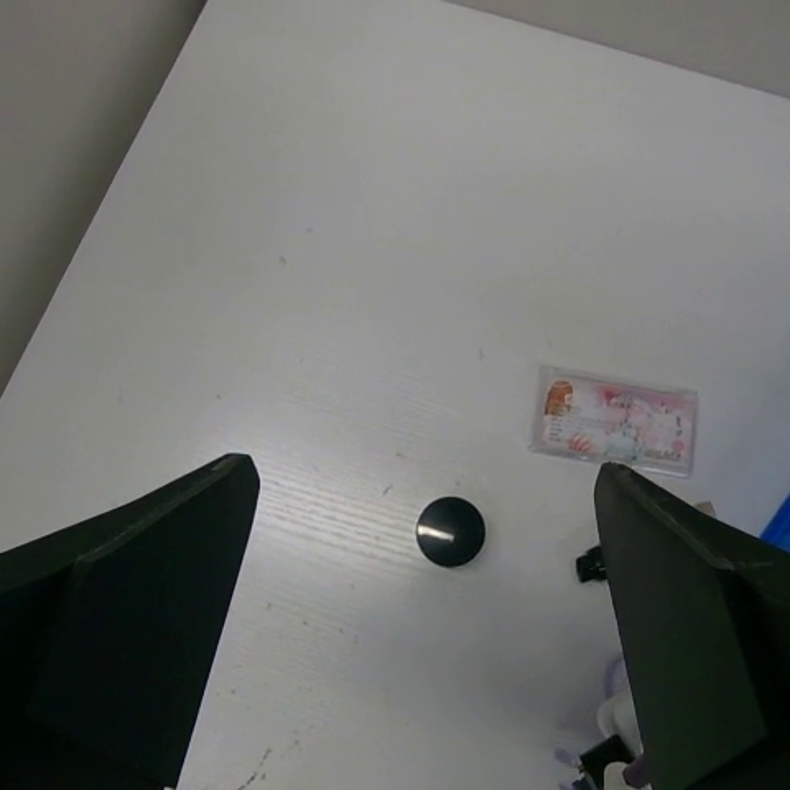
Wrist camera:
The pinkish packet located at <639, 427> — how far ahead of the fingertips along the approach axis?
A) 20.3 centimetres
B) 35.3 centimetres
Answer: A
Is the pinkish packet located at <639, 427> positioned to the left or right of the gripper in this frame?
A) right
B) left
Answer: A
